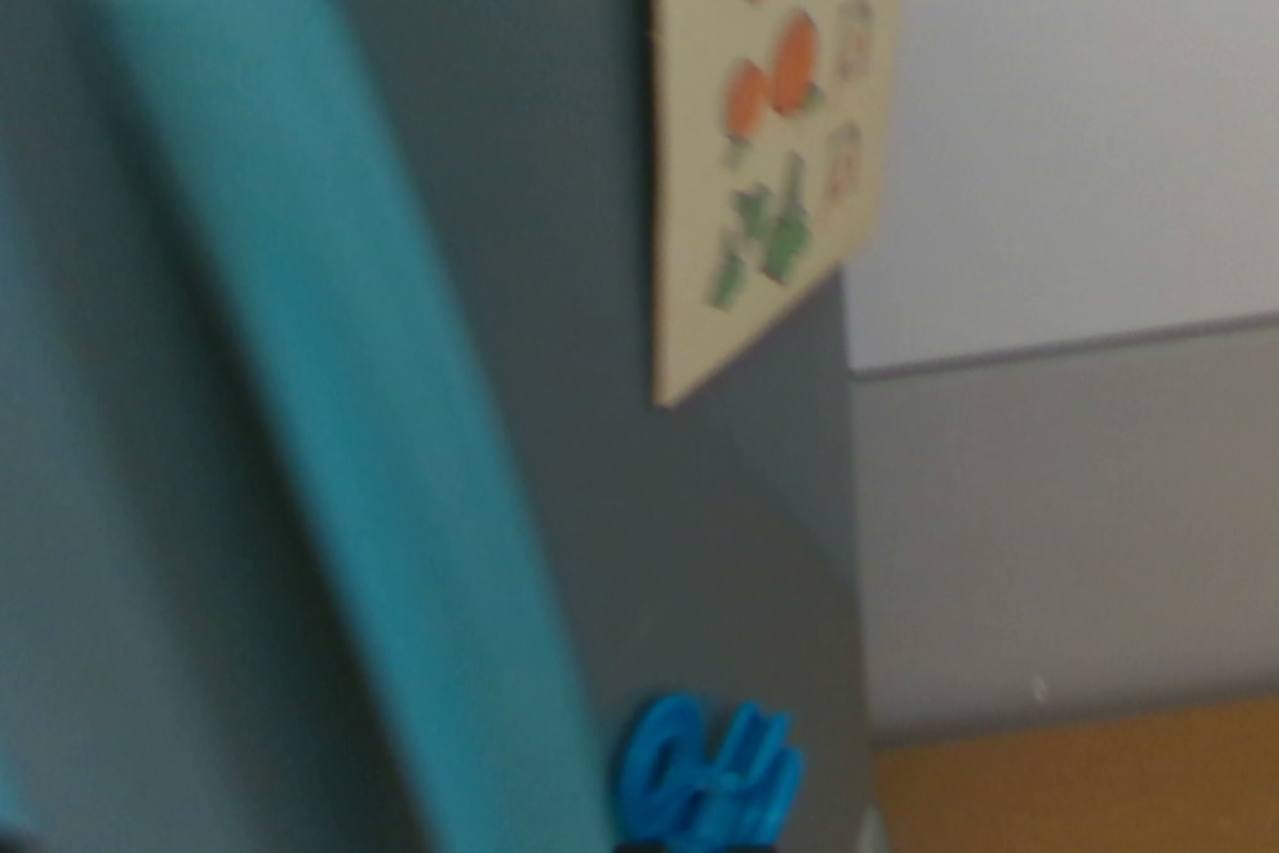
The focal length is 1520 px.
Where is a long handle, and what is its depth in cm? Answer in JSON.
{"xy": [364, 491], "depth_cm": 14.5}
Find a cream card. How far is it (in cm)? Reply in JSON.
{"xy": [767, 138], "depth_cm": 22.6}
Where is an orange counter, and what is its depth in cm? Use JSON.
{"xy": [1217, 826], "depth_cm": 48.9}
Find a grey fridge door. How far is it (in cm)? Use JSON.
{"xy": [564, 86], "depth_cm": 18.6}
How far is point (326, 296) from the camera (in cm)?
13.5
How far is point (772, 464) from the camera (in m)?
0.270
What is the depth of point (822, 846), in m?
0.320
